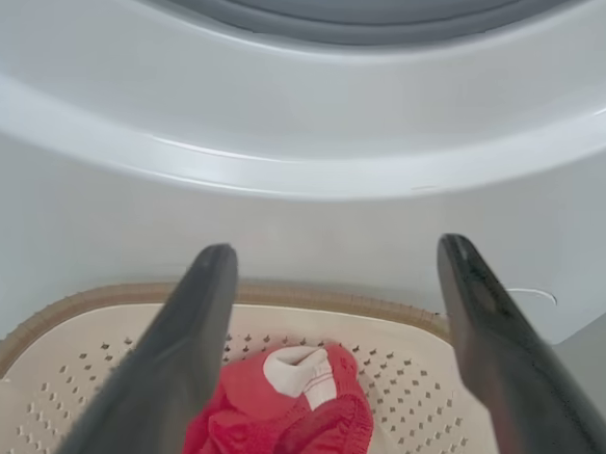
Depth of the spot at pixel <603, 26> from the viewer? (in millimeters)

About 186 millimeters

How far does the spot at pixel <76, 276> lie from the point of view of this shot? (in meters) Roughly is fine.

About 0.30 meters

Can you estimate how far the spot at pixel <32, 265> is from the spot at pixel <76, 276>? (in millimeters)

About 23 millimeters

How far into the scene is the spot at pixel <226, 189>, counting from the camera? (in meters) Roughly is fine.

About 0.24 meters

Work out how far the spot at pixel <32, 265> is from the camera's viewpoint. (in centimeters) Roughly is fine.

About 29 centimeters

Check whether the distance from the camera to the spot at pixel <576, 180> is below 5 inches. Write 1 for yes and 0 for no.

0

